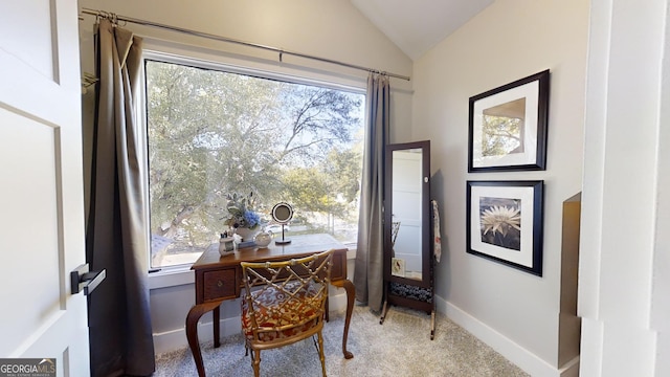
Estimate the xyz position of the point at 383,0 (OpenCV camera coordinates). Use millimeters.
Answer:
(416, -1607, 2090)

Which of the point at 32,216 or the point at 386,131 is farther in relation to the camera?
the point at 386,131

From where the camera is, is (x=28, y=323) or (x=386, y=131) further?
(x=386, y=131)

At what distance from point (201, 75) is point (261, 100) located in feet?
1.54

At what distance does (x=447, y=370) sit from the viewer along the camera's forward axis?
1.59 m

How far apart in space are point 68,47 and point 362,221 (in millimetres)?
2059

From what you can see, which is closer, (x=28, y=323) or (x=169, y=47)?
(x=28, y=323)

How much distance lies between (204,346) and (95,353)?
0.62m

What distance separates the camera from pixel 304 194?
7.60 ft

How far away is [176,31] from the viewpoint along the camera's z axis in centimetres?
174

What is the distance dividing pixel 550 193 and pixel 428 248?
0.91 metres

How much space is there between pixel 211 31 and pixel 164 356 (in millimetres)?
2386

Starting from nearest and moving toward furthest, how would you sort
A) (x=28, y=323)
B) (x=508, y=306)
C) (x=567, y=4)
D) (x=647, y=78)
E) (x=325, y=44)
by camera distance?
(x=647, y=78), (x=28, y=323), (x=567, y=4), (x=508, y=306), (x=325, y=44)

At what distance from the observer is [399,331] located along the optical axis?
1.98m

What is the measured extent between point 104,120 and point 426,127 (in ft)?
8.12

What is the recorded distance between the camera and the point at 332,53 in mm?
2205

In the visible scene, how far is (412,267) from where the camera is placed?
2.18 metres

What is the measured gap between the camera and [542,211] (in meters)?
1.50

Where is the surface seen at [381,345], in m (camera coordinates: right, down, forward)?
(0.35, 1.16, 1.82)

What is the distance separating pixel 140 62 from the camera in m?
1.63

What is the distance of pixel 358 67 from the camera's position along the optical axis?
228 cm

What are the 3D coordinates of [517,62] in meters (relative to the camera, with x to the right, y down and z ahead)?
(1.22, -0.84, 1.63)

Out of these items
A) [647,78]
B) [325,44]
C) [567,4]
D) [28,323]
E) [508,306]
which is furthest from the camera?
[325,44]
